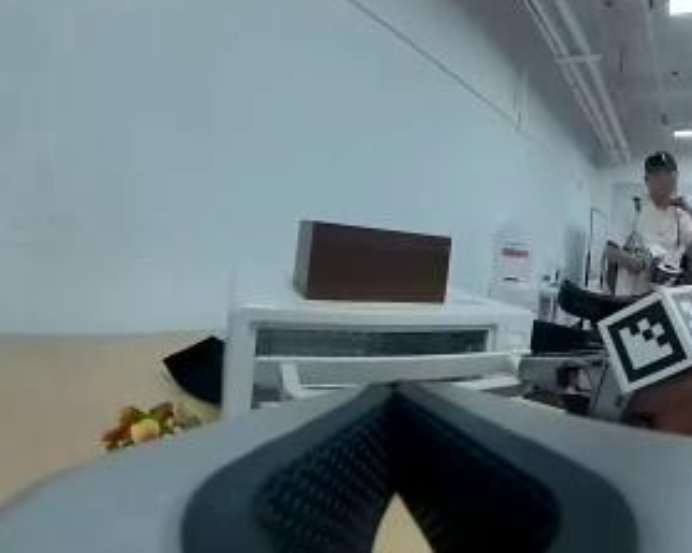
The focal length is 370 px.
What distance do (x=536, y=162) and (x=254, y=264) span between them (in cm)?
282.2

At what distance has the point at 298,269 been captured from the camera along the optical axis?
531mm

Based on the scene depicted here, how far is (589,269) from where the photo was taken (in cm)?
426.1

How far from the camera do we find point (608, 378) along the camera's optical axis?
0.905ft

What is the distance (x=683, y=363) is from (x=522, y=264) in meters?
2.48

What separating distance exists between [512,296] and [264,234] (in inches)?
74.99

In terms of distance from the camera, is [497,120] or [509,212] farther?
[509,212]

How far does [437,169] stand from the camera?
1992 mm

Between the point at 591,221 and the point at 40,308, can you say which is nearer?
the point at 40,308

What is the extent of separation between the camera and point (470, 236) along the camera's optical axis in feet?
7.65

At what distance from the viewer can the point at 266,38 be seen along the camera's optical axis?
3.824 feet

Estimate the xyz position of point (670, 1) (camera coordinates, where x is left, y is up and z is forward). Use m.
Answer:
(-2.106, 1.700, 1.476)

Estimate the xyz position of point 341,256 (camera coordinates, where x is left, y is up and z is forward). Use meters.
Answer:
(0.006, 0.025, 0.472)

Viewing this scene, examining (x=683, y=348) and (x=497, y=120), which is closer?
(x=683, y=348)

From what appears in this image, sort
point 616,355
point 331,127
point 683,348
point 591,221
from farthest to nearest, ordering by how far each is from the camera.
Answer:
point 591,221, point 331,127, point 616,355, point 683,348

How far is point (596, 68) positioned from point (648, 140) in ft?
10.67

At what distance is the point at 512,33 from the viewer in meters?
2.46

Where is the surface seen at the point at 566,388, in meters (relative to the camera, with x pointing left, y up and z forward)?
(-0.207, -0.114, 0.325)

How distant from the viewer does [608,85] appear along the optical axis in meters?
3.13

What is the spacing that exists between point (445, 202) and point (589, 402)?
1.89 meters

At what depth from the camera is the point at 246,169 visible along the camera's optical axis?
1.23 metres

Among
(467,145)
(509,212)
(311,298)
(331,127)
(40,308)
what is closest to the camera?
(311,298)

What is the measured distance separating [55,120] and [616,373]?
1225 millimetres
